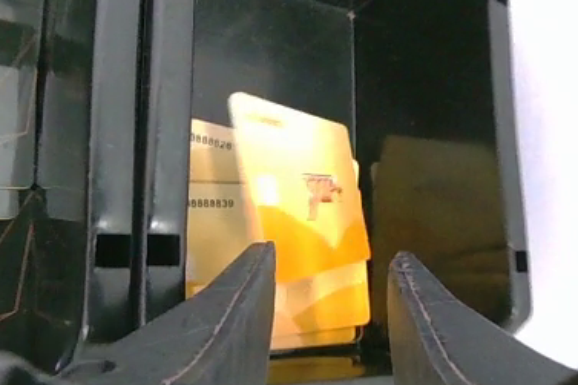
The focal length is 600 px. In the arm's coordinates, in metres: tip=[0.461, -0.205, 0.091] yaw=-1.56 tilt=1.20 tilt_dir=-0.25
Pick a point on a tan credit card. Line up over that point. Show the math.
Tan credit card: pixel (295, 152)
Where the gripper would land: (214, 282)
Gap right in the picture ~ 0.027 m
Gap up in the picture ~ 0.050 m
Picture right, in the arm's axes = (cos(yaw), sin(yaw)) = (cos(-1.56), sin(-1.56)) = (0.011, -1.000)
Picture up, in the arm's axes = (-sin(yaw), cos(yaw)) = (1.000, 0.011)
Move = gap right * picture right + gap up * picture up = 0.027 * (0.011, -1.000) + 0.050 * (1.000, 0.011) = (0.050, -0.026) m
Target = tip + move = (0.461, -0.205) + (0.050, -0.026) = (0.511, -0.231) m
Length of the move = sqrt(0.050**2 + (-0.026)**2) = 0.056 m
Lined up before the move (within 0.02 m)? 0.056 >= 0.02, so no
